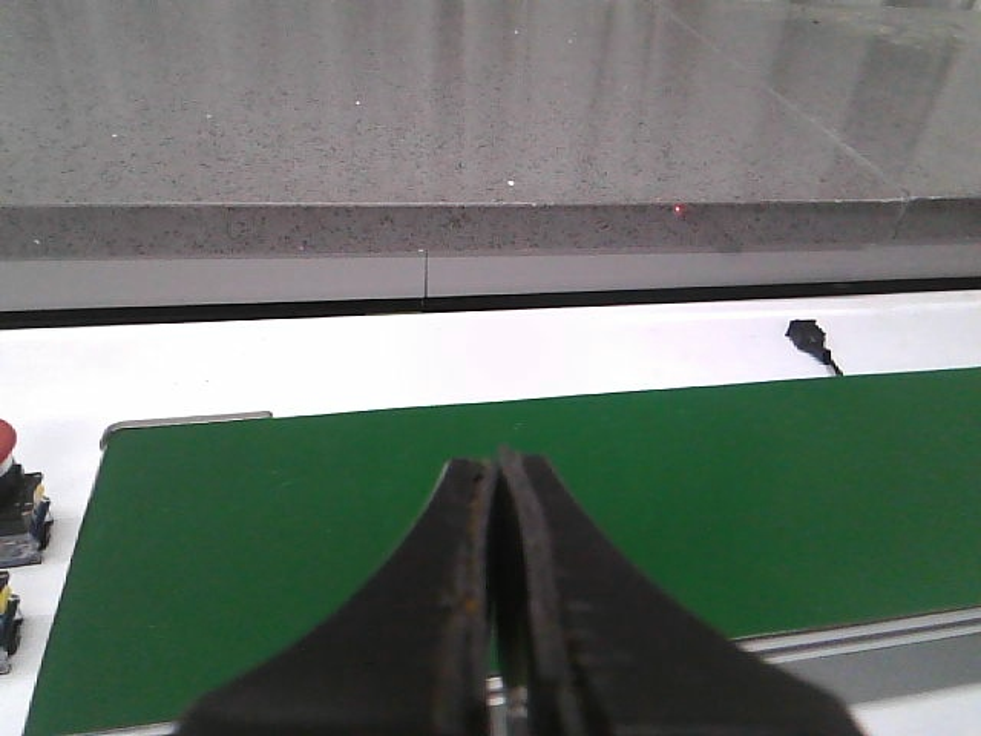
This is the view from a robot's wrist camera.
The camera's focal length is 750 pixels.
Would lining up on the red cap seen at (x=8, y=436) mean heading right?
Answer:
no
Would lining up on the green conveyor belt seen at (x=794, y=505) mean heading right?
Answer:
yes
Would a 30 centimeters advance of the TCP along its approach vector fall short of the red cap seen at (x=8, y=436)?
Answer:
no
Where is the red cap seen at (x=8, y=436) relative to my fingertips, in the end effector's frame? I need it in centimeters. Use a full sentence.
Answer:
The gripper should go 22.4 centimeters to the left, 9.8 centimeters down and 22.6 centimeters forward.
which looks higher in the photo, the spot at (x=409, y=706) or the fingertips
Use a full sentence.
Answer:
The fingertips are higher in the photo.
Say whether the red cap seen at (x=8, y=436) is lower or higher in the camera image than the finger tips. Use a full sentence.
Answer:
The red cap seen at (x=8, y=436) is higher in the camera image.
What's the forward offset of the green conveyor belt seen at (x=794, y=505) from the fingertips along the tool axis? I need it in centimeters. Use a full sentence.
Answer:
Depth-wise, along the approach, the green conveyor belt seen at (x=794, y=505) lies in front of the fingers by 21.9 centimeters.
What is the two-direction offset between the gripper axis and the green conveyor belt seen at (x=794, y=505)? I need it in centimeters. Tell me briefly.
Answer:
Move 15.1 centimeters to the right and 13.5 centimeters down.
